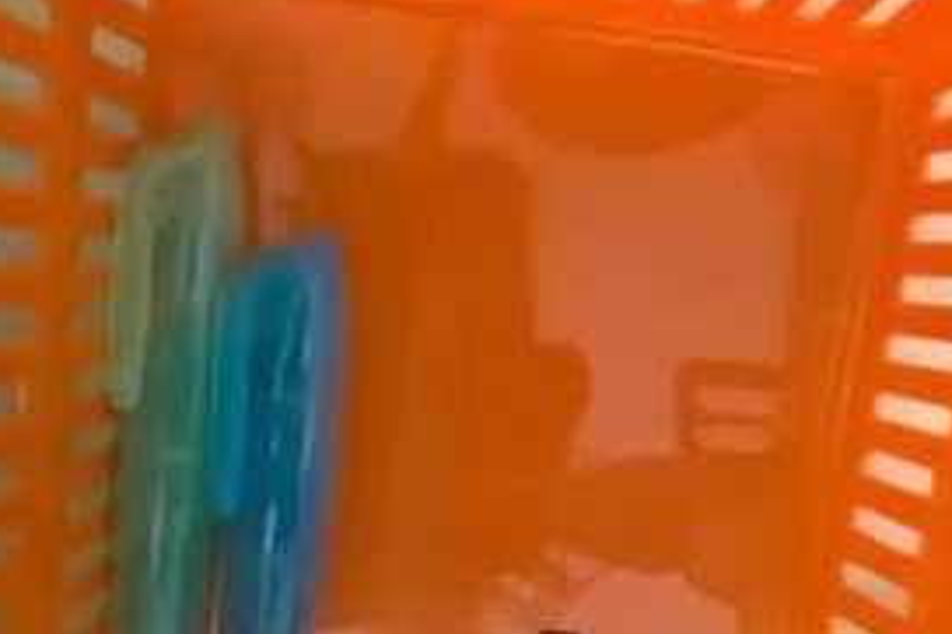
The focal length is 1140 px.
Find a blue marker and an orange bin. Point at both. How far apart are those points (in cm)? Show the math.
Blue marker: at (281, 327), depth ≈ 13.3 cm
Orange bin: at (827, 155), depth ≈ 13.9 cm
Offset in the image plane ≈ 7.0 cm
Depth offset = 13.9 - 13.3 = 0.6 cm
Straight-line distance = √(offset in the image plane² + depth offset²) = √(7.0² + 0.6²) = 7.0 cm
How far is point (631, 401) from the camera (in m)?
0.146
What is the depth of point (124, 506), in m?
0.136
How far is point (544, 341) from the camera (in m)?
0.144
